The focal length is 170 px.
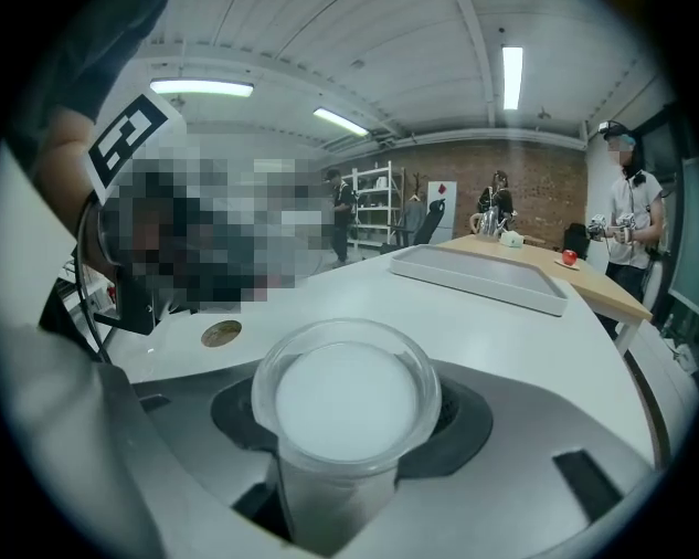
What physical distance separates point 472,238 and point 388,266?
41.74 inches

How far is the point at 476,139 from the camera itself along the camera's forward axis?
2.13 meters

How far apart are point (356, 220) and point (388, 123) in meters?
2.31

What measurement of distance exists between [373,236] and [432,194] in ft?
6.49

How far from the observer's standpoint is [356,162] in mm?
4090

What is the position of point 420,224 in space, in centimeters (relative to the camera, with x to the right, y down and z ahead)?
(139.5, -107.4, 305.0)

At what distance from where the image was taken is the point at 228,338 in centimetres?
18.8

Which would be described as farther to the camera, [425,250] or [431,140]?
[431,140]

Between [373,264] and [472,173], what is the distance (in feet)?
12.01

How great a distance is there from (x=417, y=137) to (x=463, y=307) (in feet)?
12.77

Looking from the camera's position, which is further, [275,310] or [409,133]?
[409,133]

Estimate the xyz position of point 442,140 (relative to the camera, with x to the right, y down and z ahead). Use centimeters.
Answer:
(184.2, -273.6, 245.3)

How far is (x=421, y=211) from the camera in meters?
2.93

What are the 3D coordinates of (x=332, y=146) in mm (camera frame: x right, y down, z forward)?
(-429, -3395, 3558)

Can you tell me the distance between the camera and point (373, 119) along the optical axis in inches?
88.88

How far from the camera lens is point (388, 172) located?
3252 millimetres

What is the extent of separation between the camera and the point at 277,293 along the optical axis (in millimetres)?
311

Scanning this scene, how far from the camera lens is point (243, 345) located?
0.589ft

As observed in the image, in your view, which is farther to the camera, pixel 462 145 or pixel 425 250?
pixel 462 145

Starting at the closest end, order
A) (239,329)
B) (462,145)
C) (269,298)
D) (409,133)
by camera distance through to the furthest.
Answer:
1. (239,329)
2. (269,298)
3. (462,145)
4. (409,133)

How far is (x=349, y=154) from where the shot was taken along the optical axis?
12.780 feet

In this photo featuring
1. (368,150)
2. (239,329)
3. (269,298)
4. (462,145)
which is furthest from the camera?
(368,150)

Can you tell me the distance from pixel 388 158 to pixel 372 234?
199.3 centimetres
